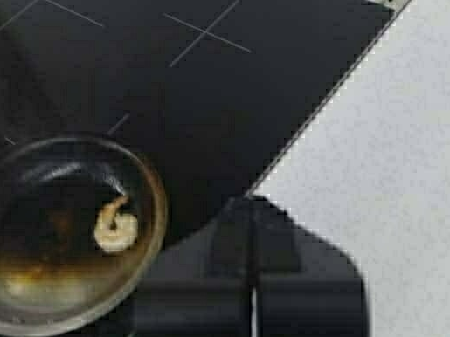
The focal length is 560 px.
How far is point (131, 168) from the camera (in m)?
0.520
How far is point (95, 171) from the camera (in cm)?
54.0
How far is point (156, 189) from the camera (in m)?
0.494
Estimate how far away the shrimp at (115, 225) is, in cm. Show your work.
Physical span: about 3.9 cm
Edges: (94, 234), (135, 218)
Apparent span = sqrt((135 - 94)^2 + (234 - 218)^2) = 44 px
Depth = focal length * physical span / apparent span = 560 * 3.9 / 44 = 49.6 cm
